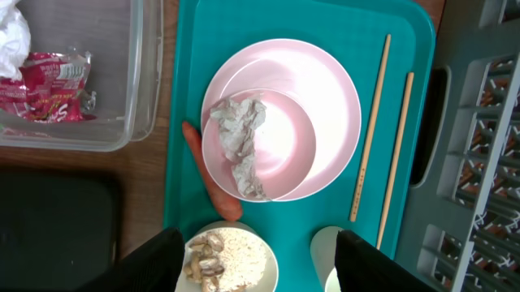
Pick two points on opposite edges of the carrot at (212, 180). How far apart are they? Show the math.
Real size ≈ 12.1 cm
Edge pixels: (182, 129), (236, 220)
Size in the image = √((236 - 182)² + (220 - 129)²) = 106 px
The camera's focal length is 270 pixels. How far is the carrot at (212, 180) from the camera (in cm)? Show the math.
Depth = focal length · real size / size in the image = 270 · 12.1 / 106 = 30.8 cm
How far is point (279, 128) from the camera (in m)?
0.319
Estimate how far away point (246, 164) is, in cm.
26.4
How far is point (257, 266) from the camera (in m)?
0.328
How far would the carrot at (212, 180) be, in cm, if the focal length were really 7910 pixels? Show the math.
Depth = focal length · real size / size in the image = 7910 · 12.1 / 106 = 902.9 cm
